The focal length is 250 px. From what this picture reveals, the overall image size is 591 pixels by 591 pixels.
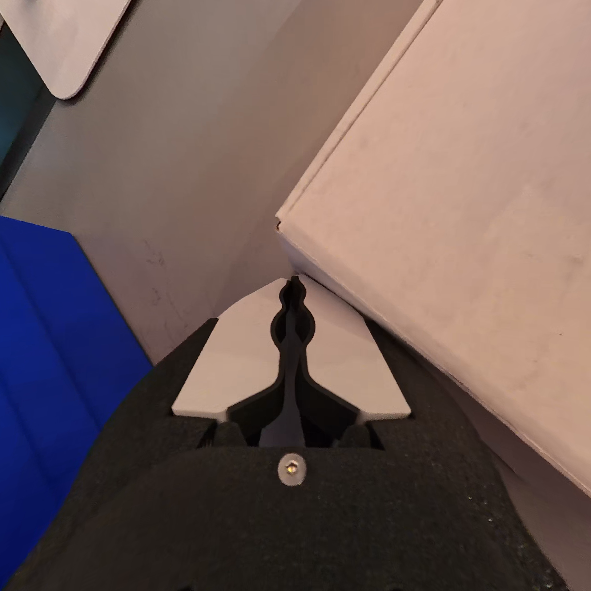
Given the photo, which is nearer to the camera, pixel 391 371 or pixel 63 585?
pixel 63 585

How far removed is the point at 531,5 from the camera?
0.213ft

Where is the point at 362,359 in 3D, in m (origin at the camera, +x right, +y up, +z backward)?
(0.021, -0.020, -0.079)

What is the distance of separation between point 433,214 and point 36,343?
7.75 inches

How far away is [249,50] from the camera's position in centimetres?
14.9

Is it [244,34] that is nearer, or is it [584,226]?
[584,226]

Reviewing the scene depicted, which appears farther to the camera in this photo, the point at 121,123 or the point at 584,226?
the point at 121,123

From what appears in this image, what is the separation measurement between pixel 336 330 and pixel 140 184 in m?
0.186

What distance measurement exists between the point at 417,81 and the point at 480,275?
61mm

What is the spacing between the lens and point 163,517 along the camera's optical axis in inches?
1.69

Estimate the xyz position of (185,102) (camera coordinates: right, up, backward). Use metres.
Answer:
(-0.074, 0.130, -0.167)

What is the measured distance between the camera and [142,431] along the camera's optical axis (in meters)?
0.059

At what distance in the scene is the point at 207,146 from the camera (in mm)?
163

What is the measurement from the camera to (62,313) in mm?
157

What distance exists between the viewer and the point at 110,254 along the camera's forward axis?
0.198 meters

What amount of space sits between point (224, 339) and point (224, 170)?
0.122 meters

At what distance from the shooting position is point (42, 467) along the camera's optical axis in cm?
10.5

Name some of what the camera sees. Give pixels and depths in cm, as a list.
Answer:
- closed white mailer box [447, 223]: 7.2 cm
- blue bin [48, 351]: 13.5 cm
